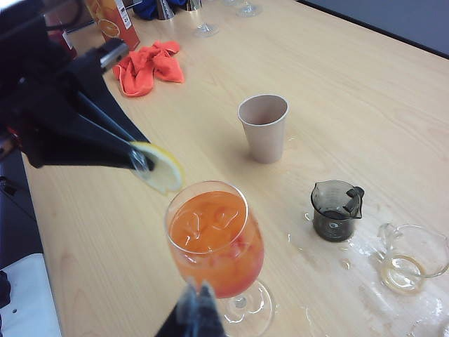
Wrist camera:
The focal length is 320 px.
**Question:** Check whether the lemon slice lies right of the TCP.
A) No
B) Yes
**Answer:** A

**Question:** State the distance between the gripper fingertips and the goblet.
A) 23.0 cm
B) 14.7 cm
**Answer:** B

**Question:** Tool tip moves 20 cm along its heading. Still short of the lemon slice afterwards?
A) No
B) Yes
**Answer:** A

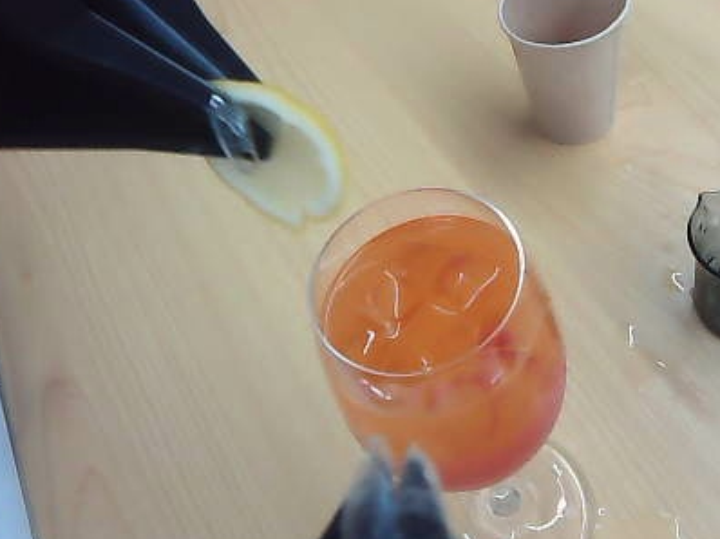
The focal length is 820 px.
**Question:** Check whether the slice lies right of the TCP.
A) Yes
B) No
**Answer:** B

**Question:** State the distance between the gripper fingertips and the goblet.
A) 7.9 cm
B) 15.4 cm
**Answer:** B

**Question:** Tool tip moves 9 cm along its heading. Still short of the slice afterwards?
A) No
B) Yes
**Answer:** B

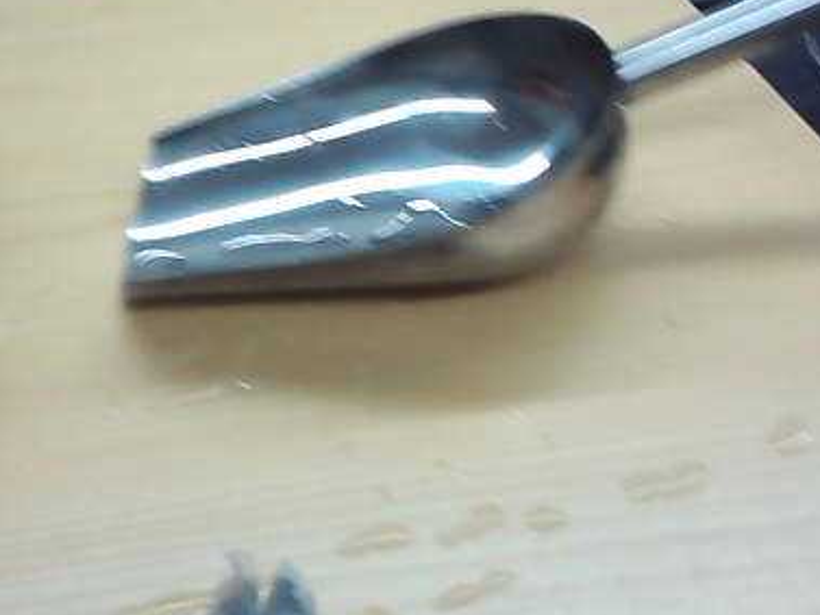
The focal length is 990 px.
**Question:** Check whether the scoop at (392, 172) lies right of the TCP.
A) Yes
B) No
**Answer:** A

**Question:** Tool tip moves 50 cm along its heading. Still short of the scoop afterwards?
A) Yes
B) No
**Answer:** B

